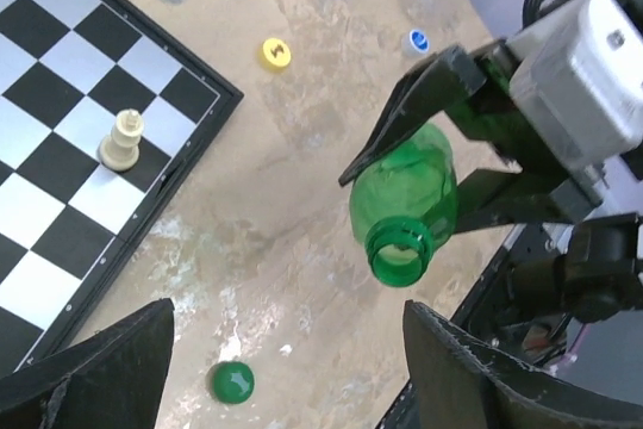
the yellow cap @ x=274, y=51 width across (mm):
29
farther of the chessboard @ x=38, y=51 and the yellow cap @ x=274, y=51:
yellow cap
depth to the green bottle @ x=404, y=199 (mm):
230
